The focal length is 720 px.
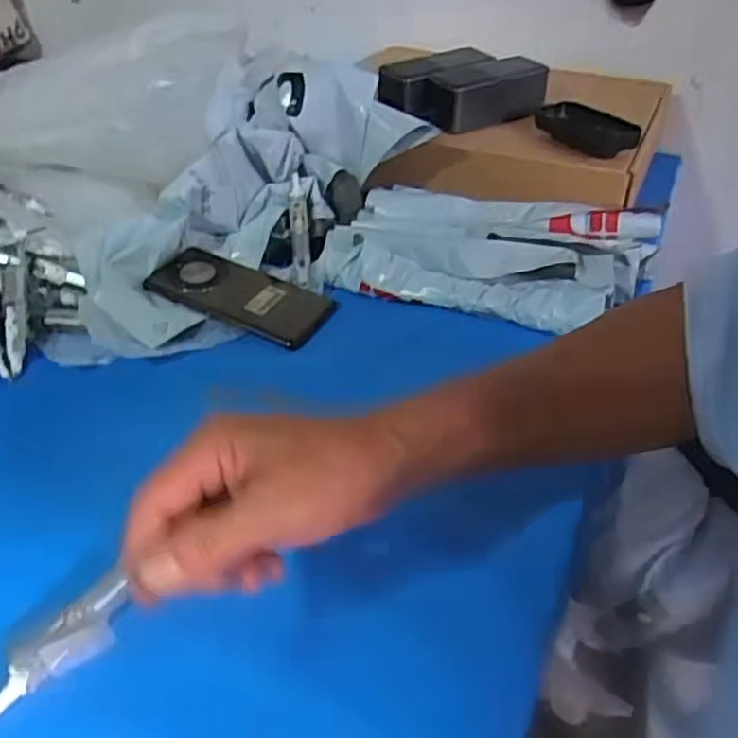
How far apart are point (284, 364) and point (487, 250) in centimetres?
20.3

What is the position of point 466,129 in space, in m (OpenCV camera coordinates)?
(0.103, -0.251, 0.752)

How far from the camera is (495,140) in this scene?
28.45 inches

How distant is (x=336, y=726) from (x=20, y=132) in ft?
2.306

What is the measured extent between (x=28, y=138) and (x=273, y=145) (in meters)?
0.281

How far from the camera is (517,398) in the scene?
1.183ft

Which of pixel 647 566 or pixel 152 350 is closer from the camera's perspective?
pixel 152 350

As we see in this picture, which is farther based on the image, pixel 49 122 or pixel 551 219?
pixel 49 122

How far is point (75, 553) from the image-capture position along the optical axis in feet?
1.518

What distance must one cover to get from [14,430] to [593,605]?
2.552ft

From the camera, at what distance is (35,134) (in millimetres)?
779

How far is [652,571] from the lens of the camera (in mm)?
991

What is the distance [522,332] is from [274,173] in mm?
307

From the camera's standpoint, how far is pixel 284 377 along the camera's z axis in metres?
0.603

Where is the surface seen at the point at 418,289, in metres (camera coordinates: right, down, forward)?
(0.044, -0.070, 0.640)

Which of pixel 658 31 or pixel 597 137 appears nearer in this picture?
pixel 597 137

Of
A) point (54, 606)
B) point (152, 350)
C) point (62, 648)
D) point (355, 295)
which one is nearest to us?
point (62, 648)

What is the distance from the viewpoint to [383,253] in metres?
0.654

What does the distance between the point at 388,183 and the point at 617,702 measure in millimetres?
711

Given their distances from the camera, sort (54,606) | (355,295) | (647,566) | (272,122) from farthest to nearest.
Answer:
(647,566) → (272,122) → (355,295) → (54,606)

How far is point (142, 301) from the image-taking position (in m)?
0.627

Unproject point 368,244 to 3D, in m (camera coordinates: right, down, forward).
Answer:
(0.000, -0.114, 0.660)

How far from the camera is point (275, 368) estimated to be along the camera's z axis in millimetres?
603
